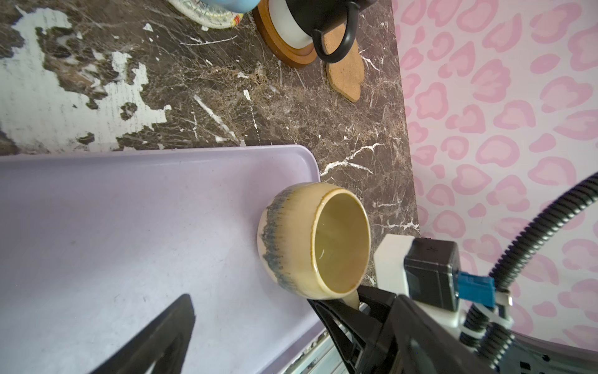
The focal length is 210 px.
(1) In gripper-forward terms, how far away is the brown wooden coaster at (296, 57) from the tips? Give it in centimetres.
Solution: 25.3 centimetres
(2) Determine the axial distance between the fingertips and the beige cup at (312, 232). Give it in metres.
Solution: 0.069 metres
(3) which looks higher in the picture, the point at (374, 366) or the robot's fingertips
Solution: the robot's fingertips
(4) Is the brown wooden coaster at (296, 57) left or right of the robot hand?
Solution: right
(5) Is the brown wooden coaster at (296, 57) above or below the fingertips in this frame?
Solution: above
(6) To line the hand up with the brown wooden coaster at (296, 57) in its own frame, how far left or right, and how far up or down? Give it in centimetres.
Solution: right: 1.0 centimetres, up: 10.6 centimetres
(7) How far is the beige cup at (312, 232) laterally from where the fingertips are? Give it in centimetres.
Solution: right: 1.8 centimetres
